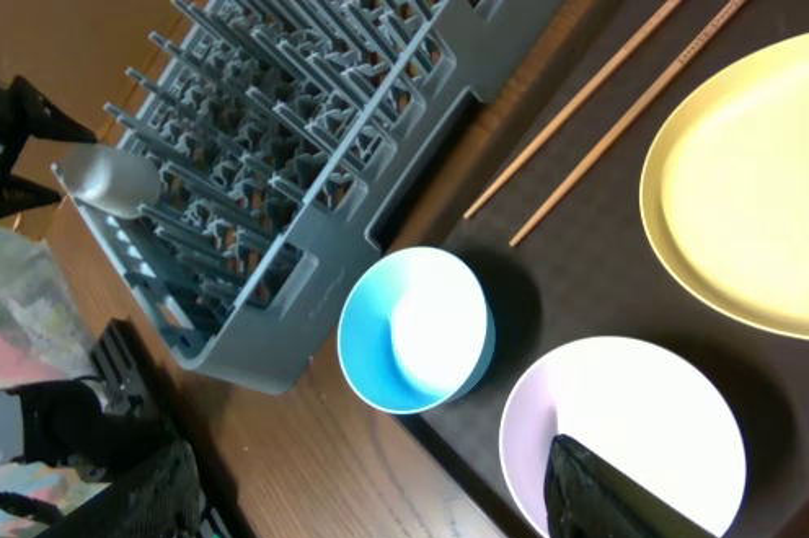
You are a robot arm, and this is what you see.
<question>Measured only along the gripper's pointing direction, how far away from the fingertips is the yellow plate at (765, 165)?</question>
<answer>About 0.247m.</answer>
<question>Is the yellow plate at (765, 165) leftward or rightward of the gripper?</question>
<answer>Right, no doubt.</answer>
